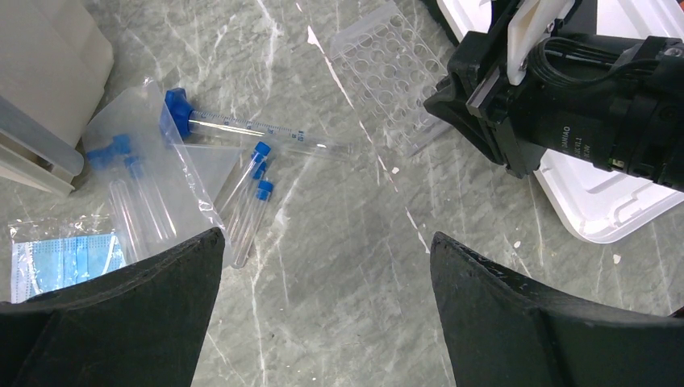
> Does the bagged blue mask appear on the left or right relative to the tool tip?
Left
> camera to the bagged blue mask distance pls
12 in
